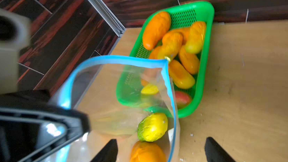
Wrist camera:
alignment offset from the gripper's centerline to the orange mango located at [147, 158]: Left by 25 mm; down by 162 mm
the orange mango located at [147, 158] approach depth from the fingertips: 86 mm
